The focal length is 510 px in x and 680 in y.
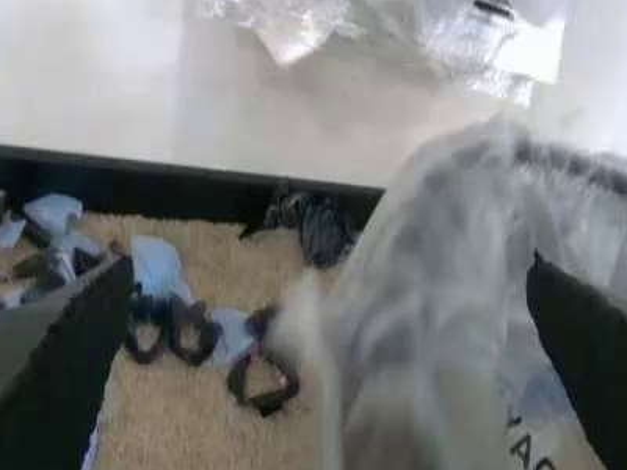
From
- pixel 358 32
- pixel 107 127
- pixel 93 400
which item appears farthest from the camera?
pixel 107 127

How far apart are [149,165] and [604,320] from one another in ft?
1.466

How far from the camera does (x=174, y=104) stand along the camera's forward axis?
463 millimetres

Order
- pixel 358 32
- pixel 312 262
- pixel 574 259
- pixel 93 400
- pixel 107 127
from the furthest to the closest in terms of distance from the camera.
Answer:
1. pixel 312 262
2. pixel 107 127
3. pixel 358 32
4. pixel 574 259
5. pixel 93 400

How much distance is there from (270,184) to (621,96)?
44.6 cm

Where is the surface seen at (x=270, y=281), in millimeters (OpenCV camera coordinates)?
(-46, 37, 532)

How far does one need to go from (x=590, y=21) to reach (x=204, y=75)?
16.09 inches

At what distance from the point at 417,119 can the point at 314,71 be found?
136 mm

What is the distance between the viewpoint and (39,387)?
82mm

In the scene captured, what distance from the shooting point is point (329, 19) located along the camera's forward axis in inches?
15.19

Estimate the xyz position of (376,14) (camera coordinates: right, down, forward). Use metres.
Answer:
(0.047, -0.124, 0.395)

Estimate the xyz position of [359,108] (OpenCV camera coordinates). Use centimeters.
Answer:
(4.6, -9.6, 53.1)

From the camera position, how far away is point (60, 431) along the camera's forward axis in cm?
8.9

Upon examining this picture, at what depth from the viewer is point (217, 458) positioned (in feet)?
1.320

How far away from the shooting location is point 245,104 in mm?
486

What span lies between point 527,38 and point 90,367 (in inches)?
17.71

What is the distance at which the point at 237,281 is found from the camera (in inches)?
20.27

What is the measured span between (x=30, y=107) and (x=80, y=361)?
390mm

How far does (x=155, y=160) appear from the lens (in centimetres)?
48.8

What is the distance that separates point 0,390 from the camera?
0.075 m

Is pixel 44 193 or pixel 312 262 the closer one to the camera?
pixel 44 193

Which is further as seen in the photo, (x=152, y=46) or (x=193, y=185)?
(x=193, y=185)
